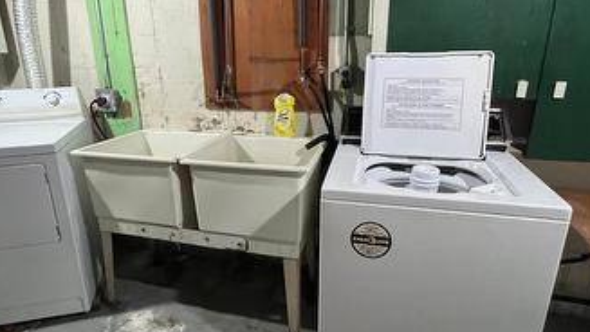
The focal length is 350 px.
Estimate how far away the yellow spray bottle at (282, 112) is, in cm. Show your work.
Endpoints: (284, 92), (284, 137)
True span ≈ 26.3 cm
Apparent span = 137 - 92 = 45 px
Distance = focal length * true span / apparent span = 350 * 26.3 / 45 = 204.6 cm
